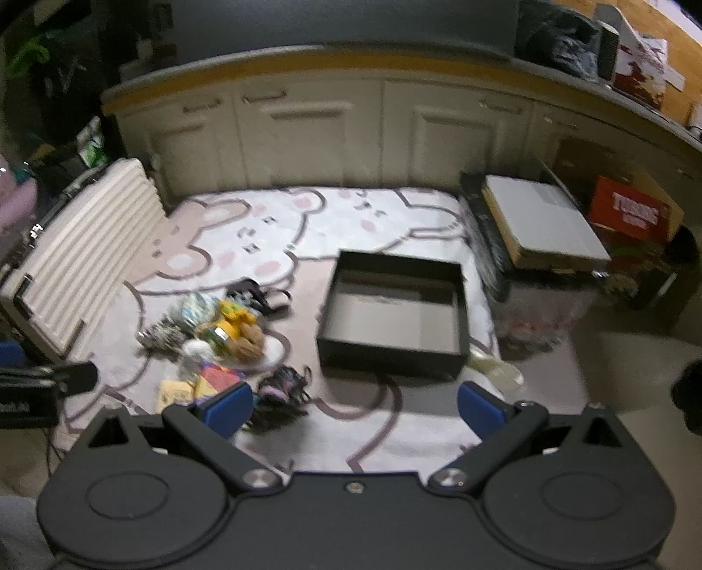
How far into the scene is point x=230, y=348, counting from the camera (cm)? Tell me briefly.
Answer:
Close to 43 centimetres.
Give me the depth of point x=154, y=218. Answer in cm. Tell me briefly.
Answer:
Around 70 centimetres.
Along the viewing direction, how far away is point x=262, y=280 (cm)? Tell me briefly.
Answer:
Roughly 57 centimetres from the viewpoint.
